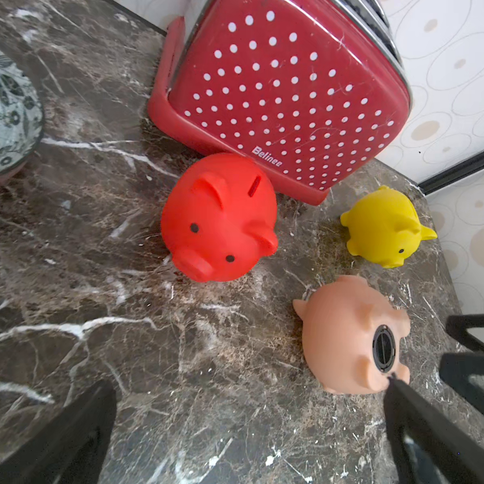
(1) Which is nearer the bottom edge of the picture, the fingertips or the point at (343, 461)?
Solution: The point at (343, 461) is nearer the bottom of the picture than the fingertips.
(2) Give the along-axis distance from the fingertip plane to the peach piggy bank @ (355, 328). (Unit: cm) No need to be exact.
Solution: 14 centimeters.
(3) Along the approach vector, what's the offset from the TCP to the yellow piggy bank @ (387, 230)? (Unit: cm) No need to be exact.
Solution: Approximately 31 centimeters.
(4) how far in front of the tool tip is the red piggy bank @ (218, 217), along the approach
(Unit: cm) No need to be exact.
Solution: I'd say 13 centimeters.
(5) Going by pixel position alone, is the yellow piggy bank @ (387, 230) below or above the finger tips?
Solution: The yellow piggy bank @ (387, 230) appears above the finger tips in the image.
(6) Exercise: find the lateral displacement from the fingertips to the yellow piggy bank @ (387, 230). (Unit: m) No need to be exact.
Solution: Should be 0.21 meters to the right.
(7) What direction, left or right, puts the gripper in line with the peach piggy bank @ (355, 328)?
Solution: From what I can see, right.
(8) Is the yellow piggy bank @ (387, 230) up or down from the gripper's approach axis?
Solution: Move down.
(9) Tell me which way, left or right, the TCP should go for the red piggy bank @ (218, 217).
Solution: Going by the photo, left.
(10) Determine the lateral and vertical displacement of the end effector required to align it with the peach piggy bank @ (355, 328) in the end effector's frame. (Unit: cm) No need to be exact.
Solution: Move the gripper 11 centimeters to the right and 11 centimeters down.
